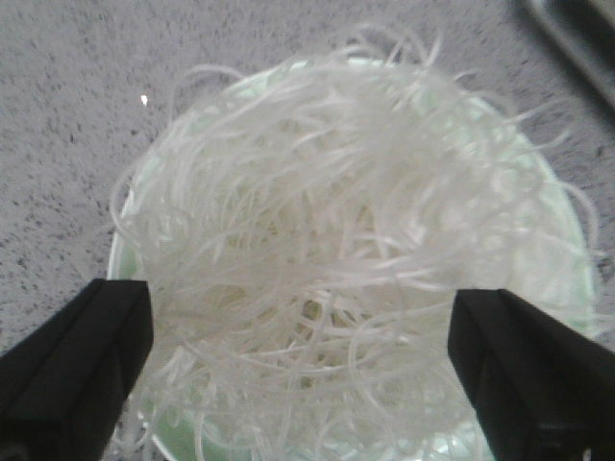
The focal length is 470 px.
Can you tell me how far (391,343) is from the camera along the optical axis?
6.37 inches

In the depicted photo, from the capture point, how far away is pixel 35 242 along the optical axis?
7.98 inches

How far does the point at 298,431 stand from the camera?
0.531ft

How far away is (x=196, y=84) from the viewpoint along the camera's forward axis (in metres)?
0.223

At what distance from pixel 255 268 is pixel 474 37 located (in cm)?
15.7

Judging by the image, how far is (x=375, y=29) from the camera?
0.231 m

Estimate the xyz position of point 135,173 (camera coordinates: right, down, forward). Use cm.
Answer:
(-7.7, -1.6, 21.0)

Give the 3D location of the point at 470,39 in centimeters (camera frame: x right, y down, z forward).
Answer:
(7.9, -8.3, 23.2)

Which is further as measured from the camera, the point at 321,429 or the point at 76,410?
the point at 321,429

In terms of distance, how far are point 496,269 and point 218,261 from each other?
10.7 centimetres

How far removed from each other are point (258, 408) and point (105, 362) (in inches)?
3.68

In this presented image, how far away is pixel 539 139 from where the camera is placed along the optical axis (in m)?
0.218

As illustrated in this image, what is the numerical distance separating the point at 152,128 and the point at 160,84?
0.022 m

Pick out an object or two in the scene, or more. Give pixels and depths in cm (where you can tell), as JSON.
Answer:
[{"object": "plate", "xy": [566, 241], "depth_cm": 18.8}, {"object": "vermicelli", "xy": [327, 241]}]

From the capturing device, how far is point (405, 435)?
0.533 ft

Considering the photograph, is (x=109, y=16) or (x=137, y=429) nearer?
(x=137, y=429)

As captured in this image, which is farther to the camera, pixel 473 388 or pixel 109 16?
pixel 109 16

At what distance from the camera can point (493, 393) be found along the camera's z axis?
8.3 cm
